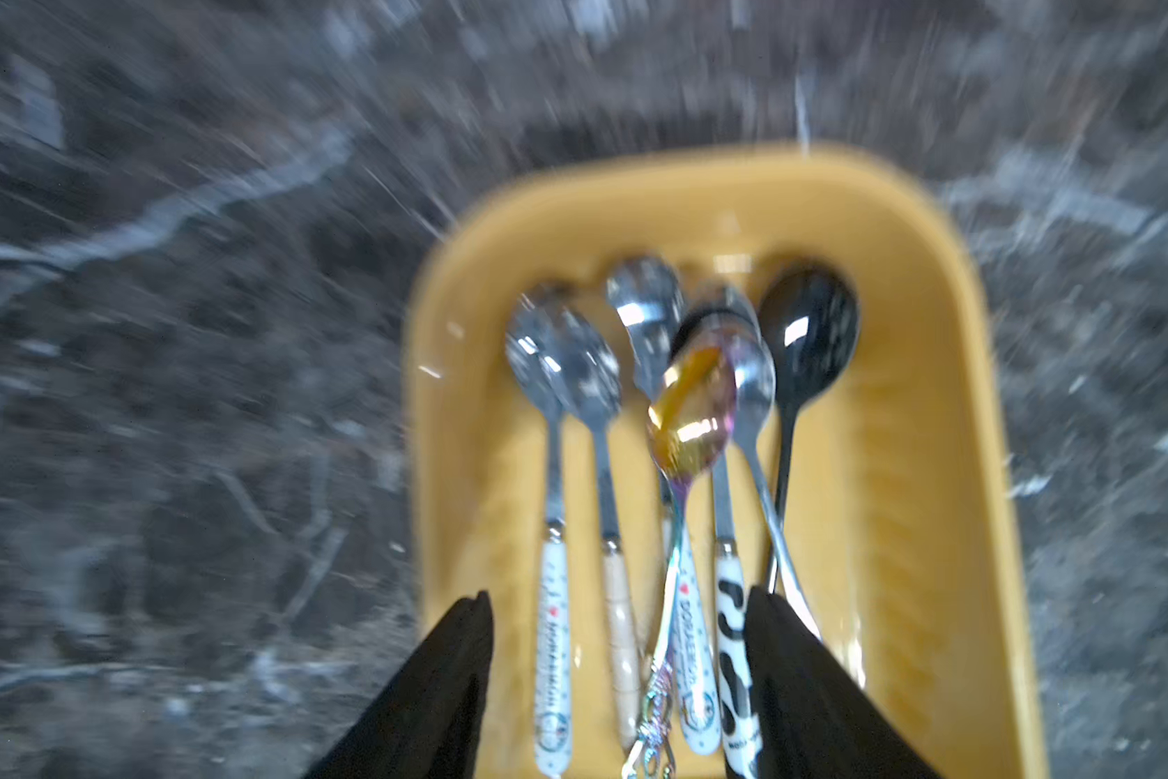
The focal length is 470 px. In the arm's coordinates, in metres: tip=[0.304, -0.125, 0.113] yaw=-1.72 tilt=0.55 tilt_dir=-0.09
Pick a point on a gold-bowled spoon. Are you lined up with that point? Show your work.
Gold-bowled spoon: pixel (693, 407)
Where the gripper would land: (621, 505)
Error right in the image ≈ 0.026 m
Error up in the image ≈ 0.037 m
Image right, in the arm's axes = (cos(yaw), sin(yaw)) = (cos(-1.72), sin(-1.72)) = (-0.149, -0.989)
Image up, in the arm's axes = (-sin(yaw), cos(yaw)) = (0.989, -0.149)
Move = error right × image right + error up × image up = 0.026 × (-0.149, -0.989) + 0.037 × (0.989, -0.149) = (0.033, -0.031) m
Target = tip + move = (0.304, -0.125) + (0.033, -0.031) = (0.337, -0.156) m
Distance to move = √(0.033² + (-0.031)²) = 0.045 m
Lined up (within 0.02 m)? 0.045 ≥ 0.02, so no
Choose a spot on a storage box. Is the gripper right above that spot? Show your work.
Storage box: pixel (916, 449)
Where the gripper would land: (621, 505)
Error right in the image ≈ 0.097 m
Error up in the image ≈ 0.025 m
Image right, in the arm's axes = (cos(yaw), sin(yaw)) = (cos(-1.72), sin(-1.72)) = (-0.149, -0.989)
Image up, in the arm's axes = (-sin(yaw), cos(yaw)) = (0.989, -0.149)
Move = error right × image right + error up × image up = 0.097 × (-0.149, -0.989) + 0.025 × (0.989, -0.149) = (0.010, -0.100) m
Target = tip + move = (0.304, -0.125) + (0.010, -0.100) = (0.314, -0.225) m
Distance to move = √(0.010² + (-0.100)²) = 0.100 m
Lined up (within 0.02 m)? 0.100 ≥ 0.02, so no
